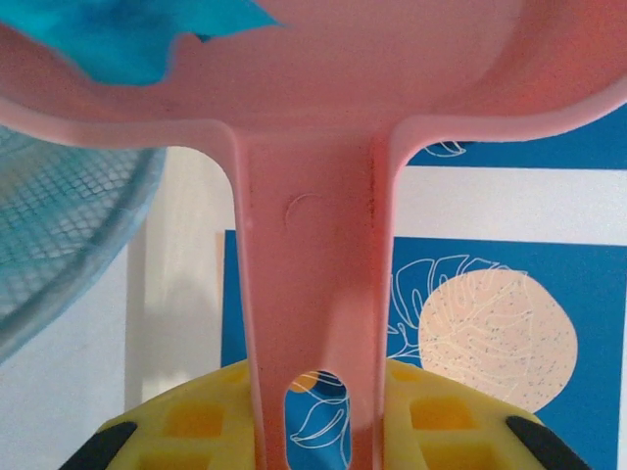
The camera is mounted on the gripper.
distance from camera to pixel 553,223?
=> About 0.574 meters from the camera.
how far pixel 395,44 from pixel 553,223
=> Roughly 0.590 meters in a straight line.
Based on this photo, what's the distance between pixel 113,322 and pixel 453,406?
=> 0.583 meters
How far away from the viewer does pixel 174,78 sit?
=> Somewhere near 0.091 meters.
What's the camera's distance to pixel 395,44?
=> I'd estimate 0.093 meters.
